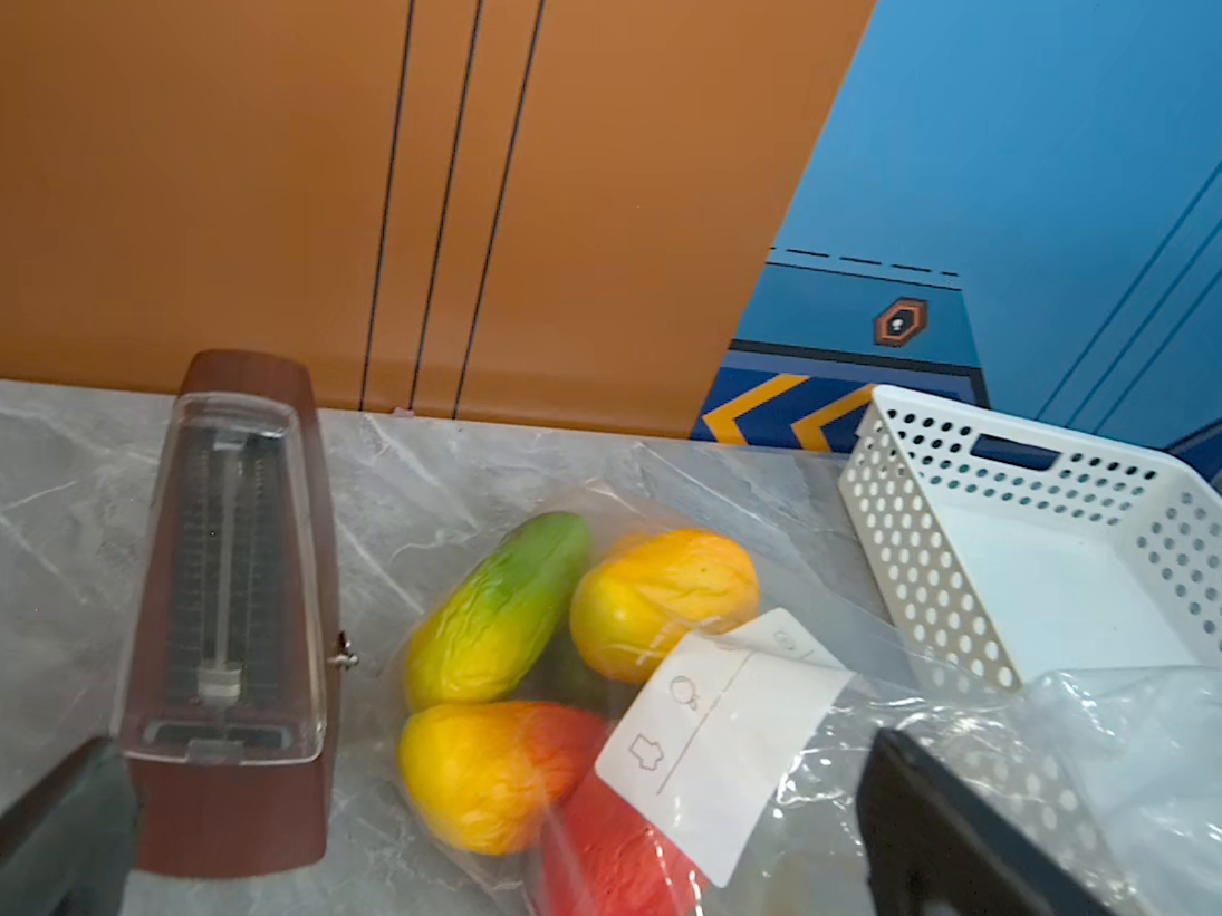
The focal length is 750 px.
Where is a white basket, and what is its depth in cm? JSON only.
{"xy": [1093, 563], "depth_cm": 58.0}
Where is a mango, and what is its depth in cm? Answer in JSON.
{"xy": [474, 647], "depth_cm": 34.4}
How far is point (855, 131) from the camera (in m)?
0.505
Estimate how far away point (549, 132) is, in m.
0.475
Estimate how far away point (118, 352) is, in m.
0.518
